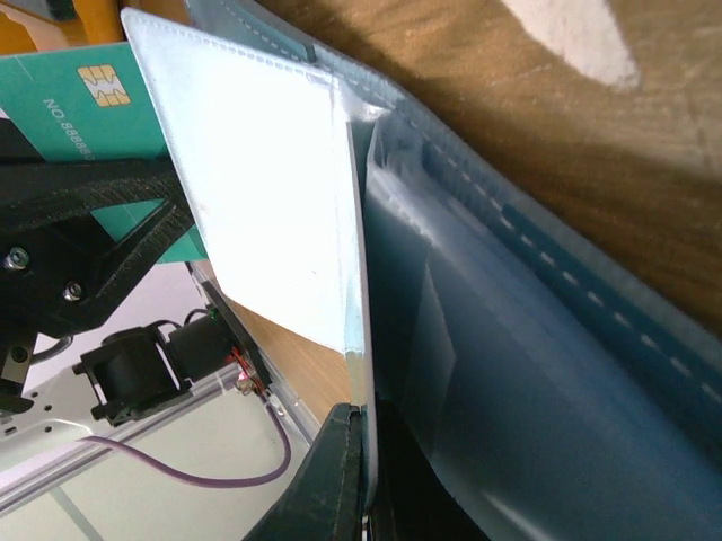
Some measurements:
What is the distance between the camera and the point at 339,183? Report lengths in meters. about 0.087 meters
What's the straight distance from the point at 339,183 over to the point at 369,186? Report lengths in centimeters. about 2.0 centimeters
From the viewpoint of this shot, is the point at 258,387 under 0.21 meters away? no
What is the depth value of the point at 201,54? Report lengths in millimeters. about 87 millimeters
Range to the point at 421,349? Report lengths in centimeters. about 7.7 centimeters
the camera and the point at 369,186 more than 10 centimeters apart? no
